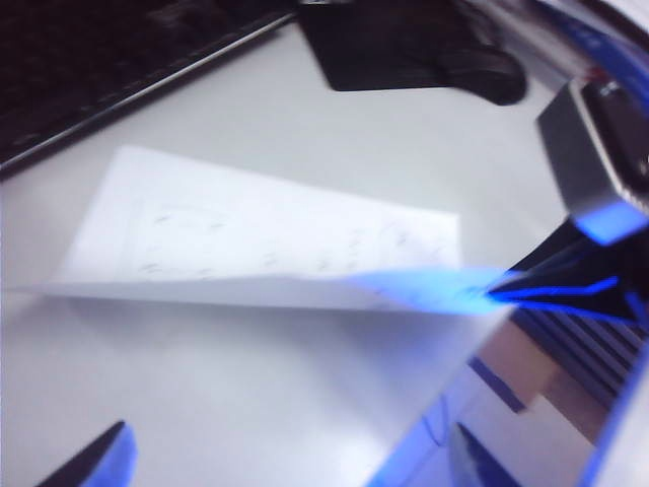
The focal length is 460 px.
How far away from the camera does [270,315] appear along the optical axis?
32.8 centimetres

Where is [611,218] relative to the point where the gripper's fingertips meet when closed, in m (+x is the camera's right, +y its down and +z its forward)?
(0.118, -0.048, 0.086)

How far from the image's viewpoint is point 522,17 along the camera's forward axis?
604 mm

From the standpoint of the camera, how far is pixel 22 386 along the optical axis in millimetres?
267

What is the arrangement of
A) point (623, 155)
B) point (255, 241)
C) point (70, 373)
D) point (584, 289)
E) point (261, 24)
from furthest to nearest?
point (261, 24)
point (255, 241)
point (70, 373)
point (584, 289)
point (623, 155)

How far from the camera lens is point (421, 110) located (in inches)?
19.64

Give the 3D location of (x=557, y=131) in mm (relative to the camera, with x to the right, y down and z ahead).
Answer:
(91, -46, 188)

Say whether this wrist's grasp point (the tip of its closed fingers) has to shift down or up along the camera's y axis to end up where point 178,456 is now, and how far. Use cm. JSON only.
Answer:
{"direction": "down", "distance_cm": 8.4}

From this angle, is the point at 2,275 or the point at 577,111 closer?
the point at 577,111

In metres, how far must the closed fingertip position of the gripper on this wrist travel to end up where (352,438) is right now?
0.22

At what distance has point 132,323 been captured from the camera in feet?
0.99

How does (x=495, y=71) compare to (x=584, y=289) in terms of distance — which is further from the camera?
(x=495, y=71)

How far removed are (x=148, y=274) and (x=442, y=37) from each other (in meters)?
0.47

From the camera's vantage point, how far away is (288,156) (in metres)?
0.41

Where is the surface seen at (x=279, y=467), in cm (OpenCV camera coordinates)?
(-3.2, 13.3, 27.7)

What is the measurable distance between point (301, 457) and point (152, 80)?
315 mm

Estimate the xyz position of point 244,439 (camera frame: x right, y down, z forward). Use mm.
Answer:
(-53, 118, 280)

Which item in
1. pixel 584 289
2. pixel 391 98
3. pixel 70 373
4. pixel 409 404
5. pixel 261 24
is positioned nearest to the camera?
pixel 584 289

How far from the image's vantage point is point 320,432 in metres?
0.29

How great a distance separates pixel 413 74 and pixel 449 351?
32.9 centimetres

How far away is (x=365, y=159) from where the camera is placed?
436 millimetres

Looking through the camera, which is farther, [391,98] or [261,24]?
[391,98]

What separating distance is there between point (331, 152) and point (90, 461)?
0.37 meters

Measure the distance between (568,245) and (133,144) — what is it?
0.33 m

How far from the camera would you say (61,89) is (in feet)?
1.13

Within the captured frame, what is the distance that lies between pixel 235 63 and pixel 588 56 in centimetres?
41.6

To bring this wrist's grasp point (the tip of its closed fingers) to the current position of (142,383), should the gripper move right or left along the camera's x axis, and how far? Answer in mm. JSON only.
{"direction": "left", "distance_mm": 108}
